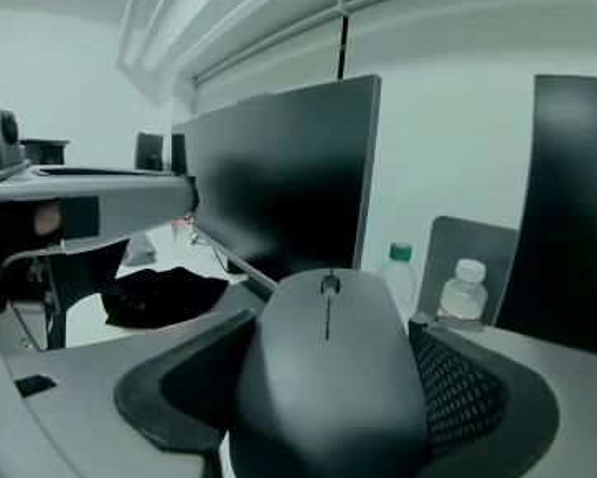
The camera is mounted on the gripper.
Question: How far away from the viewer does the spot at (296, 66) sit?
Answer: 98.8 centimeters

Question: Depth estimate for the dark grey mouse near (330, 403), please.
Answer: 7.7 centimeters

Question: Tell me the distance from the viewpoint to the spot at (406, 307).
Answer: 33.4 centimeters

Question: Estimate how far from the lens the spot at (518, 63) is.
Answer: 38.4 centimeters

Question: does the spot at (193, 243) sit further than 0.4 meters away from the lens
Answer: yes

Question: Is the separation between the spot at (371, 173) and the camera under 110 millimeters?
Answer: no

